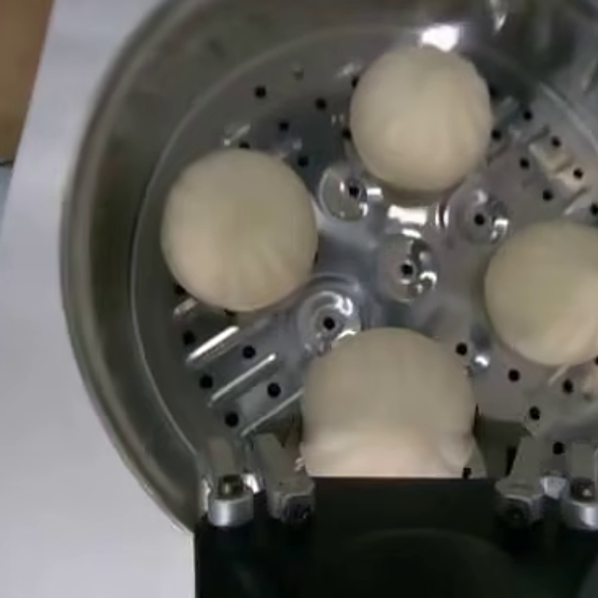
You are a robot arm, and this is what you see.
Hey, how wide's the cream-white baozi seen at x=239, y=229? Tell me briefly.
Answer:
It's about 68 mm across.
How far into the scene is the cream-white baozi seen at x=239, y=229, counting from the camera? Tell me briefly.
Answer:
Approximately 230 mm.
